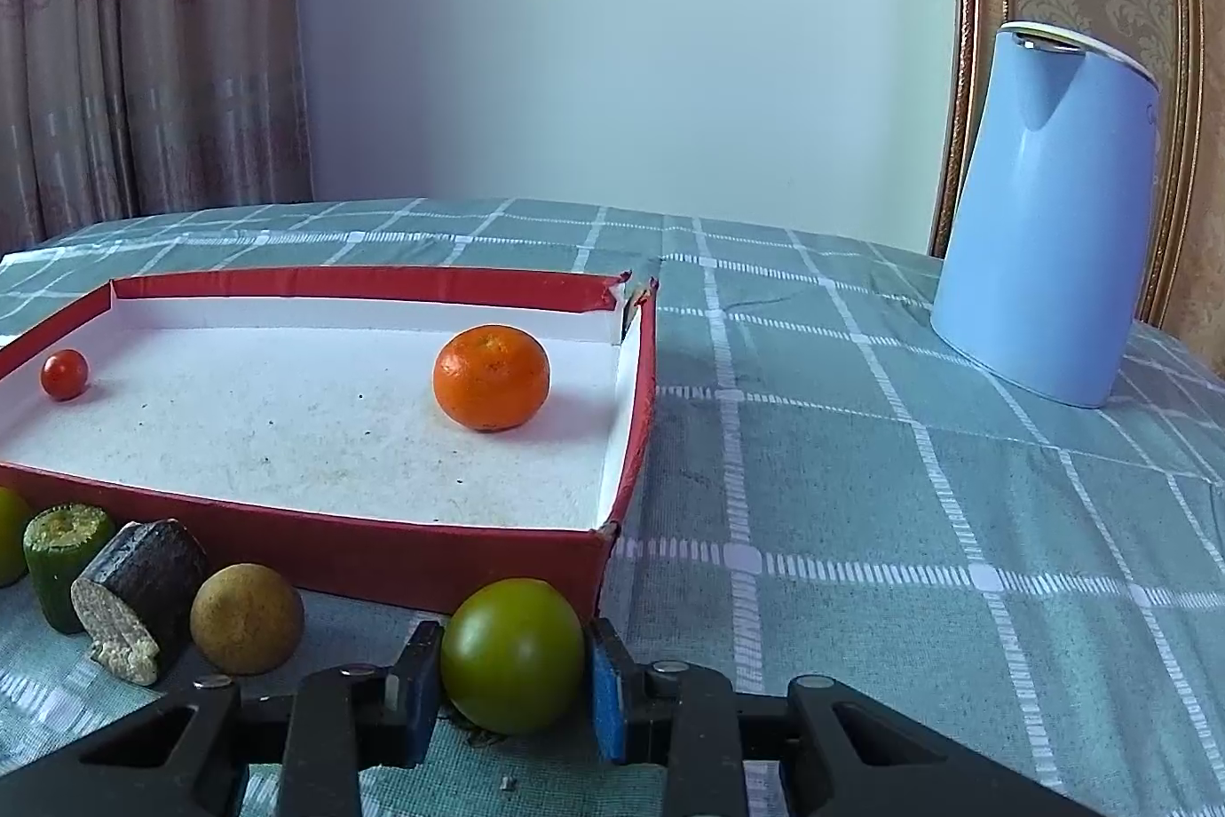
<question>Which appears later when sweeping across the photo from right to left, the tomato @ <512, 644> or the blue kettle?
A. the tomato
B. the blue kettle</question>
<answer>A. the tomato</answer>
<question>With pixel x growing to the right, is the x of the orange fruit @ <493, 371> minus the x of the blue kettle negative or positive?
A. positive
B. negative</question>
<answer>B. negative</answer>
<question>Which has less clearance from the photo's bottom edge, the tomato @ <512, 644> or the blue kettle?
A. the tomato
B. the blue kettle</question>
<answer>A. the tomato</answer>
